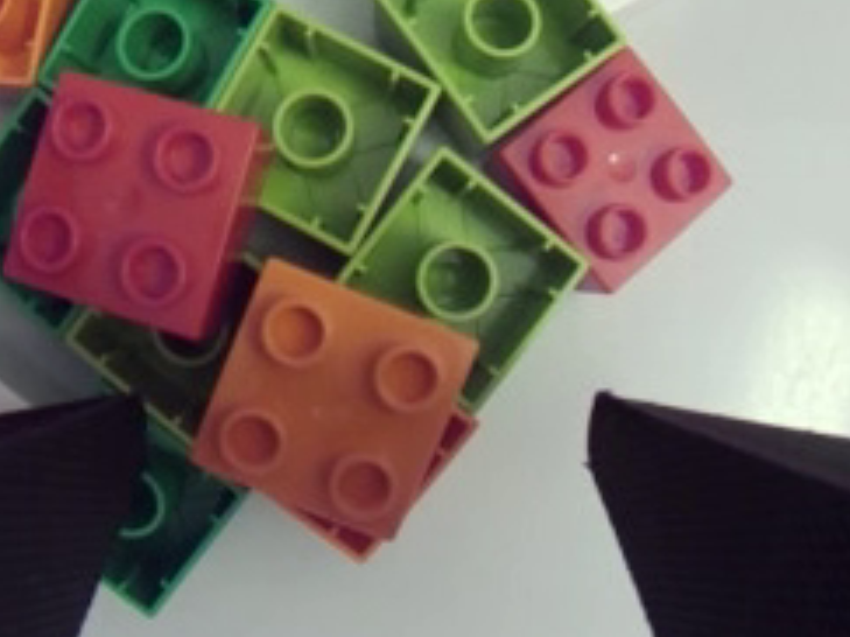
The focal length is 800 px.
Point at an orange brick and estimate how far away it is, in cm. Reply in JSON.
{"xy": [334, 397], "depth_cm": 10.5}
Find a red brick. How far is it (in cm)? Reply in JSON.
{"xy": [131, 201], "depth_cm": 10.7}
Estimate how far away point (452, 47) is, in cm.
13.7
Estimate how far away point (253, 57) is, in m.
0.129
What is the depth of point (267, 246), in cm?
14.1
